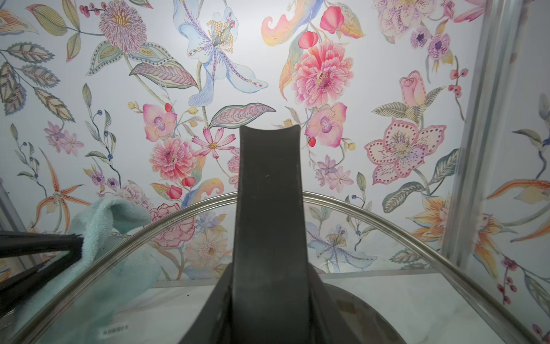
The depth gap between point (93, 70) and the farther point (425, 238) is 11.5 centimetres.
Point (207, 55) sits 41.1 centimetres from the camera.
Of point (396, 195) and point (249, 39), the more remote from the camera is point (396, 195).
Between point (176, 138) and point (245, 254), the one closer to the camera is point (245, 254).
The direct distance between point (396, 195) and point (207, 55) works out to 55.0 centimetres.
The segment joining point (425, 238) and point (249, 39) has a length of 64.1 centimetres.
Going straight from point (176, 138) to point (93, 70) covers 22.9 centimetres.
